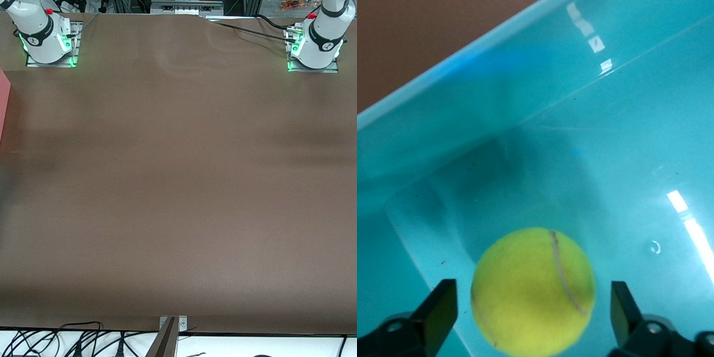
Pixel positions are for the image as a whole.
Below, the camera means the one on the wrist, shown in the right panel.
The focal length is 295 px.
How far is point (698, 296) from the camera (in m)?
0.19
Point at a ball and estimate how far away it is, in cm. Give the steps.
Location: (532, 291)
Endpoints: (475, 323), (591, 265)
Span in the image = √((591 − 475)² + (323 − 265)²) = 130 px
Real span ≈ 6.5 cm
Depth = focal length × real span ÷ span in the image = 295 × 6.5 ÷ 130 = 14.8 cm
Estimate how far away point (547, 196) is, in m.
0.19
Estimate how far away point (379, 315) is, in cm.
16.6
